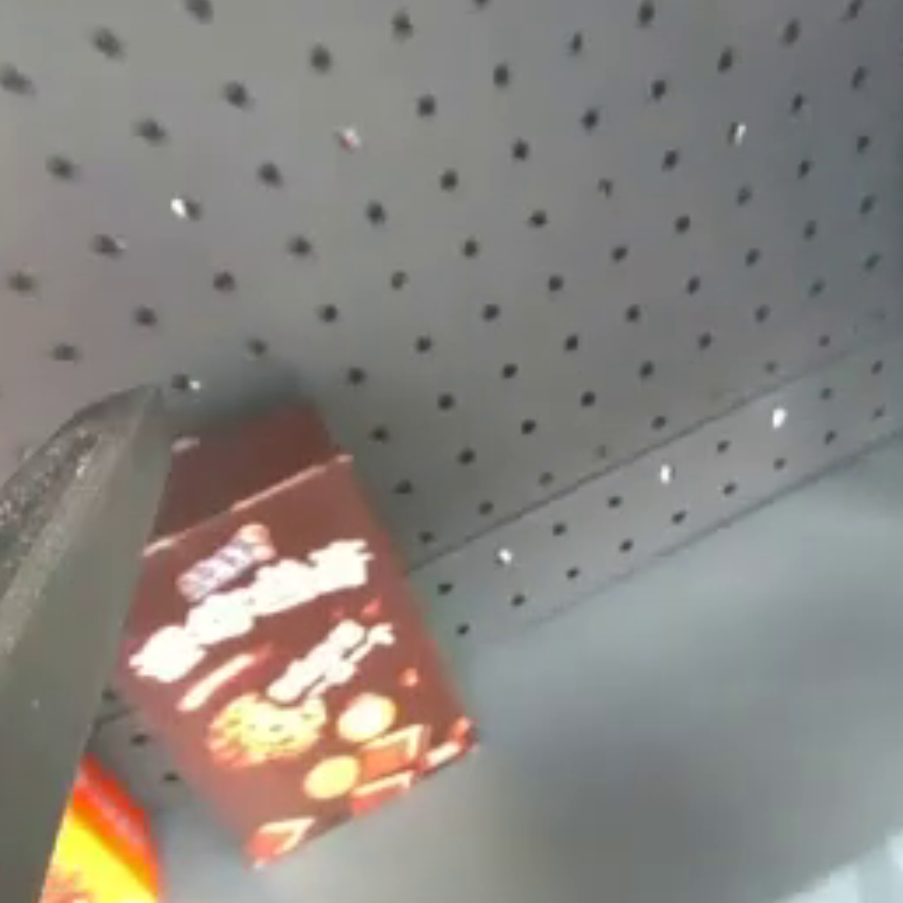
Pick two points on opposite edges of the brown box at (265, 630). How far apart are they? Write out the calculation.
True size ~ 8.9 cm
Endpoints: (130, 698), (399, 564)
Apparent size = sqrt((399 - 130)**2 + (698 - 564)**2) = 301 px
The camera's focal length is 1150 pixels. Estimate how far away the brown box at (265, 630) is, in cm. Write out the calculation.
Distance = focal length * true size / apparent size = 1150 * 8.9 / 301 = 34.0 cm
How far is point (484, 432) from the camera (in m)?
0.405
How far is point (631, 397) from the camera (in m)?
0.426
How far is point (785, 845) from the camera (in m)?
0.365
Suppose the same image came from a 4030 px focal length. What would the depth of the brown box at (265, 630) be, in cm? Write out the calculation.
Distance = focal length * true size / apparent size = 4030 * 8.9 / 301 = 119.2 cm
